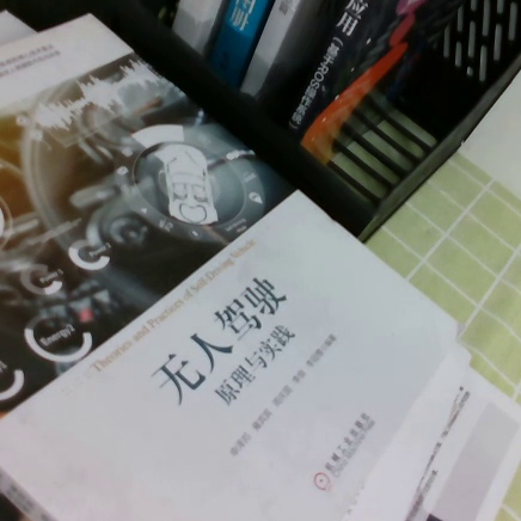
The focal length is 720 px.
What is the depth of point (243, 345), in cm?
26.7
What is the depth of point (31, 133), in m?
0.281
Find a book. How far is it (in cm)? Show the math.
Position in the image: (251, 1)
Opposite edges: (226, 11), (263, 26)
Span in pixels = √((263 − 226)² + (26 − 11)²) = 40 px
Physical span ≈ 2.1 cm
Depth = focal length × physical span / span in pixels = 720 × 2.1 / 40 = 37.8 cm
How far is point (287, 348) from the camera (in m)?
0.275
